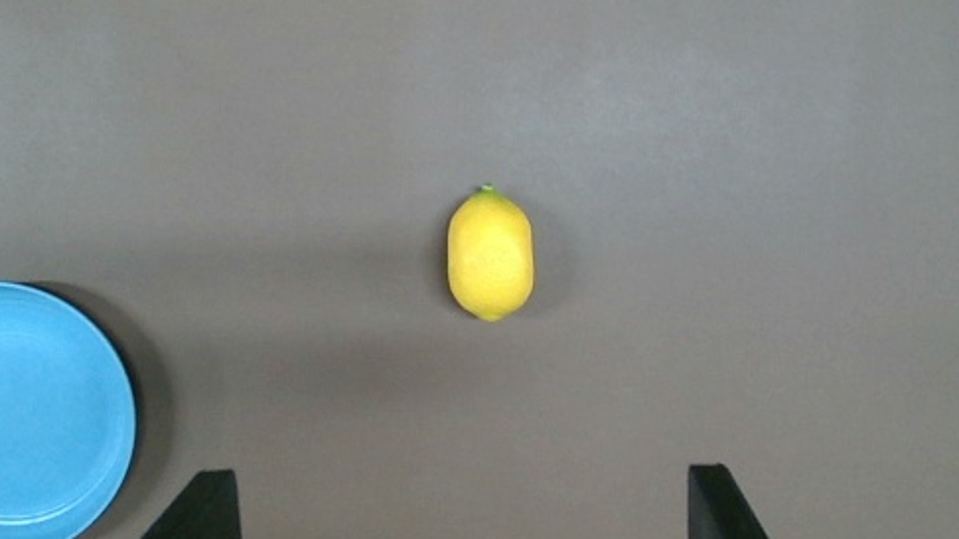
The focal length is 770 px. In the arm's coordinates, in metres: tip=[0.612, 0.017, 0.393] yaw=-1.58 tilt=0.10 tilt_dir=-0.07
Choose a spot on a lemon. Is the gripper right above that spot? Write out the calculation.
Lemon: at (490, 253)
Spot straight below the gripper: (492, 280)
Offset right in the image ≈ 0.000 m
Offset up in the image ≈ 0.018 m
Image right, in the arm's axes = (cos(yaw), sin(yaw)) = (cos(-1.58), sin(-1.58)) = (-0.009, -1.000)
Image up, in the arm's axes = (-sin(yaw), cos(yaw)) = (1.000, -0.009)
Move = offset right × image right + offset up × image up = 0.000 × (-0.009, -1.000) + 0.018 × (1.000, -0.009) = (0.018, 0.000) m
New position = tip + move = (0.612, 0.017) + (0.018, 0.000) = (0.630, 0.017) m
Length of the move = √(0.018² + 0.000²) = 0.018 m
Lined up (within 0.02 m)? 0.018 < 0.02, so yes
